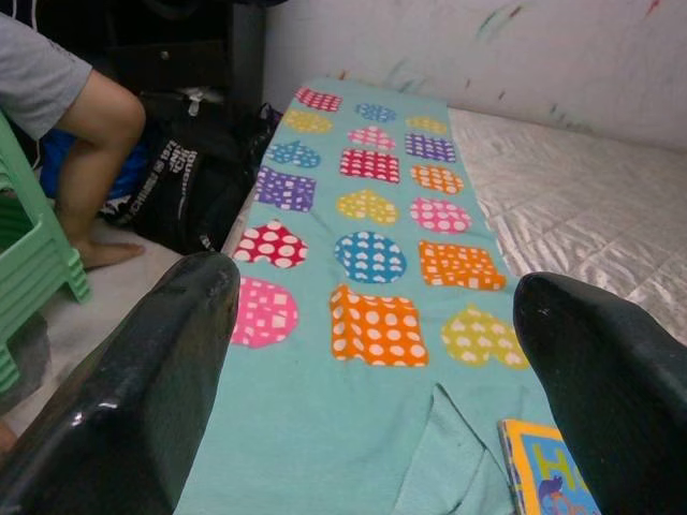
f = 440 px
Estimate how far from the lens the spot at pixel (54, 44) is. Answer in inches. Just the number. 32.0
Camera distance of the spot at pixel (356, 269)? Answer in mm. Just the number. 688
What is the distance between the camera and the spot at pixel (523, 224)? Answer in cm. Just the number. 89.3
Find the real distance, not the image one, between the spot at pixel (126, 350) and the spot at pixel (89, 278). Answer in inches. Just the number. 47.1
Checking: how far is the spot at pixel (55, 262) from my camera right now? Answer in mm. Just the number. 913
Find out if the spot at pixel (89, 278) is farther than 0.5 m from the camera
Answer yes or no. Yes
